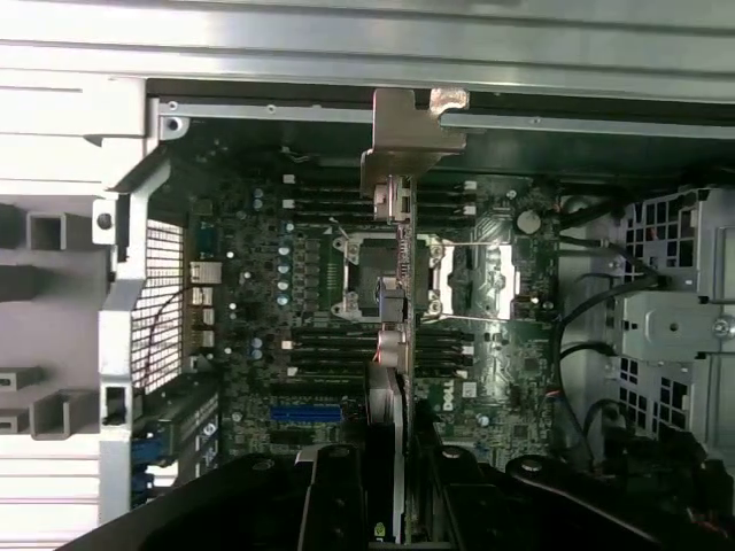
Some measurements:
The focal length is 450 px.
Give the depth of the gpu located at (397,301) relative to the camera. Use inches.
5.8
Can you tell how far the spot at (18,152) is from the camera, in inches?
15.3
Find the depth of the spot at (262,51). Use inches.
15.6
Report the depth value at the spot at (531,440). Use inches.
15.4
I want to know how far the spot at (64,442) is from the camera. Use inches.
15.6
